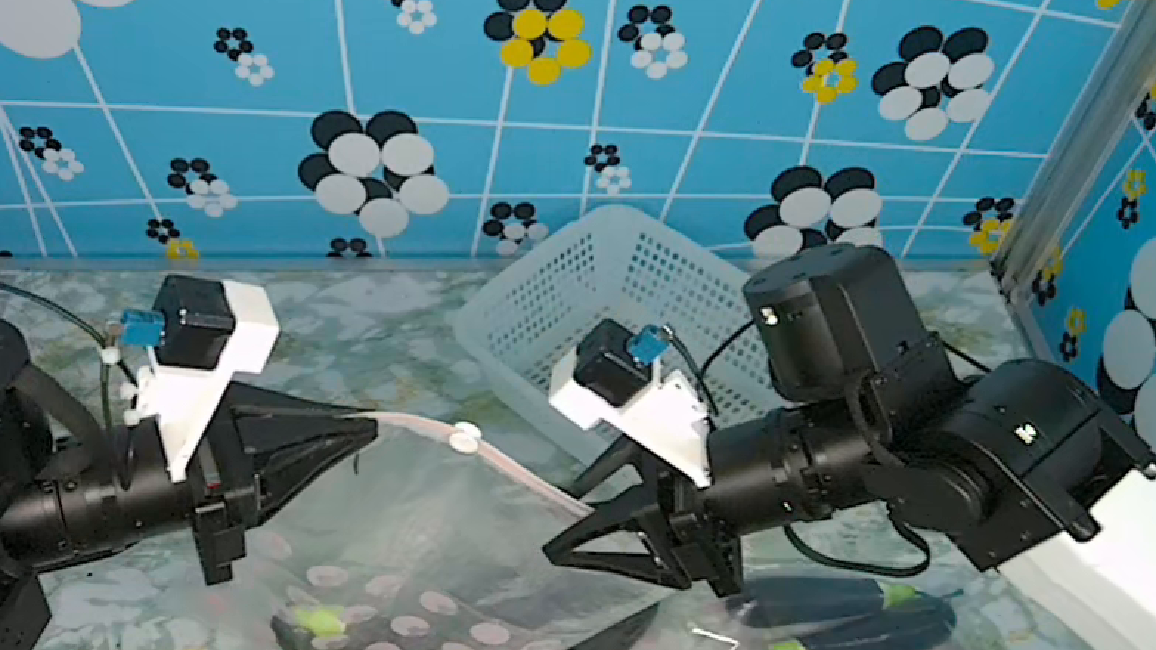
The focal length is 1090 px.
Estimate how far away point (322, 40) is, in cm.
106.0
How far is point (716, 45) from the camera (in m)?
1.062
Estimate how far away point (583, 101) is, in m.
1.113
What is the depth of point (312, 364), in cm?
114.5
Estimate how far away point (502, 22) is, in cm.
104.3
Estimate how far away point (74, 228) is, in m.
1.244
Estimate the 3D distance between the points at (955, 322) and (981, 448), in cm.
81.1
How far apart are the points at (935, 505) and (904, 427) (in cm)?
4.8
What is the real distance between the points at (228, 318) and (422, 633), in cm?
35.1
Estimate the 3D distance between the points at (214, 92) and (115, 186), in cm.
17.5
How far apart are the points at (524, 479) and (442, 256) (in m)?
0.705
